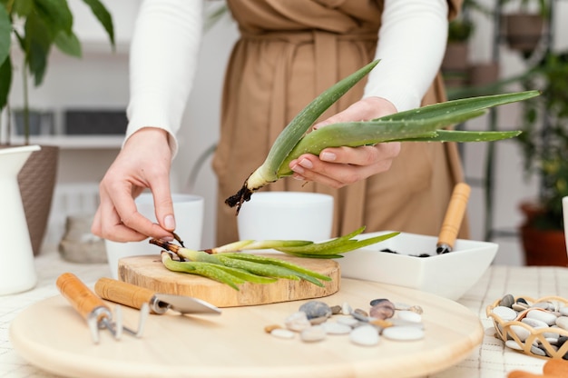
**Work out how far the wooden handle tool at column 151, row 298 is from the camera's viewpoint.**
131.8 cm

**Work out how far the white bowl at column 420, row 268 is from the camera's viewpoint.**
148.0 cm

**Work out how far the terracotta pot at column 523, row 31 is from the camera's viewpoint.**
403.3 cm

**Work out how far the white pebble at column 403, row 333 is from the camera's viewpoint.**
123.2 cm

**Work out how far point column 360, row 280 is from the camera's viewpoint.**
155.0 cm

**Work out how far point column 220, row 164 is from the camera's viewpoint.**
216.9 cm

